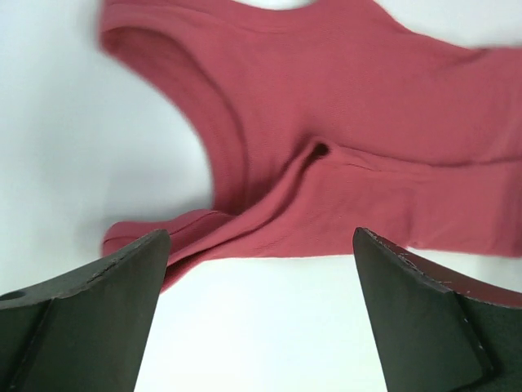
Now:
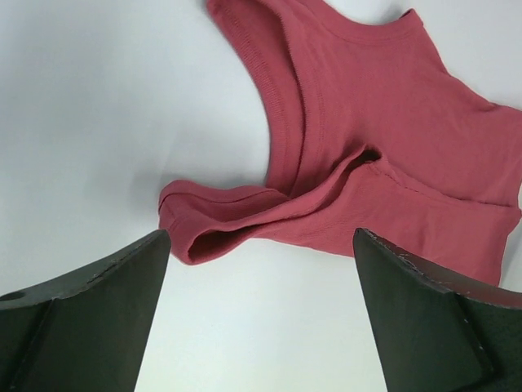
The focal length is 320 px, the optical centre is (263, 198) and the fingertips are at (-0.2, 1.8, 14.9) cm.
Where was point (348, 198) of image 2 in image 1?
[307, 199]
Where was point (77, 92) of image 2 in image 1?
out of view
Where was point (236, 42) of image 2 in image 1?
[148, 74]
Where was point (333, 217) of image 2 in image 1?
[293, 222]
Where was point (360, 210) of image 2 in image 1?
[326, 207]
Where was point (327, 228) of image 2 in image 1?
[288, 235]
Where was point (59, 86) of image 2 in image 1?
out of view
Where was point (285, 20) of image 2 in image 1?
[186, 38]
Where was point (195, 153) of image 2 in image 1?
[131, 191]
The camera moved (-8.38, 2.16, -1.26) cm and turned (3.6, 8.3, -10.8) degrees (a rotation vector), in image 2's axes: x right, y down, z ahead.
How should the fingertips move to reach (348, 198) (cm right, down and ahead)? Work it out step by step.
In image 1: (307, 199)
Lens distortion: small
With the camera's turn undone = (307, 199) rotated by (-3.6, -8.3, 10.8) degrees = (258, 223)
Disparity in x = 258 - 348 = -90 px
Pixels from centre = 258 - 263 = -5 px
Depth = (focal length · move right - pixels from centre · move ahead) / disparity = (320 · (-8.38) - (-5) · (-1.26)) / (-90) = (-2681.6 - 6.3) / (-90) = -2687.9 / (-90) = 29.9 cm
Right of the camera = (x - centre x) · depth / focal length = (348 - 263) · 29.9 / 320 = 7.9 cm
Down from the camera = (y - centre y) · depth / focal length = (198 - 198) · 29.9 / 320 = 0.0 cm
Offset = (right, down, depth) - fingertips = (7.9, 0.0, 29.9) - (-0.2, 1.8, 14.9) = (8.1, -1.8, 15.0) cm
Between the fingers? no
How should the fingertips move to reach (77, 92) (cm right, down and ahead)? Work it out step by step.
In image 1: out of view, so can't triangulate
Depth ≈ 20.3 cm
Right of the camera ≈ -12.0 cm
Down from the camera ≈ -6.8 cm
Offset = (right, down, depth) - fingertips = (-12.0, -6.8, 20.3) - (-0.2, 1.8, 14.9) = (-11.8, -8.6, 5.4) cm
Between the fingers? no
